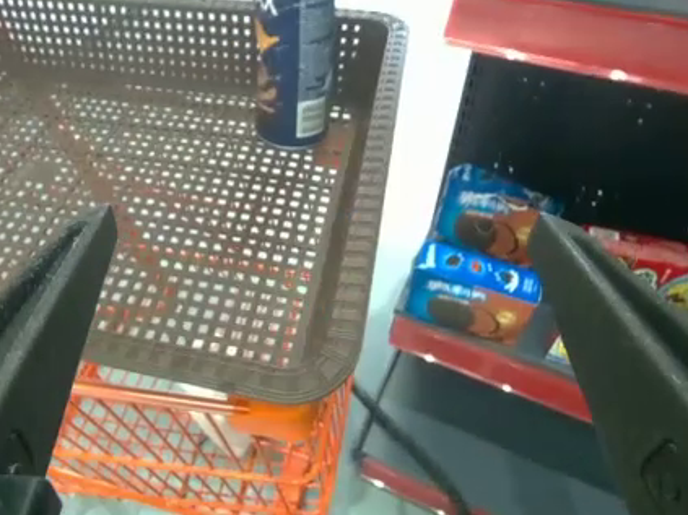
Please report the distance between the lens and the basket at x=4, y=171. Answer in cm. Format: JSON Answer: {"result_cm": 41.6}
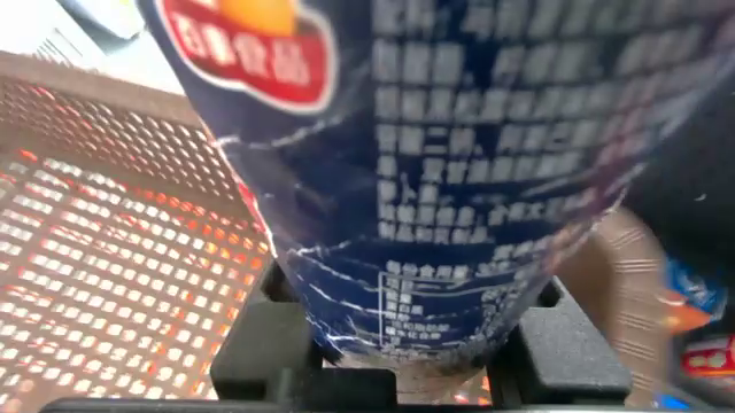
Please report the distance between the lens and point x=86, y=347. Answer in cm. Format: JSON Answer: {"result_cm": 23.3}
